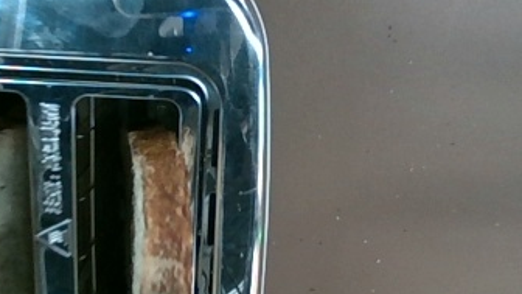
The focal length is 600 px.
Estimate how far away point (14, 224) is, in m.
0.231
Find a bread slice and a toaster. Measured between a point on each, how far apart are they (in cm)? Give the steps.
Bread slice: pixel (162, 171), depth ≈ 18.9 cm
Toaster: pixel (86, 28), depth ≈ 19.6 cm
Gap across the image ≈ 5.3 cm
Depth gap = 19.6 - 18.9 = 0.7 cm
Total distance = √(gap across the image² + depth gap²) = √(5.3² + 0.7²) = 5.3 cm
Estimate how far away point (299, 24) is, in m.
0.381
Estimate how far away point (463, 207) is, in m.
0.422
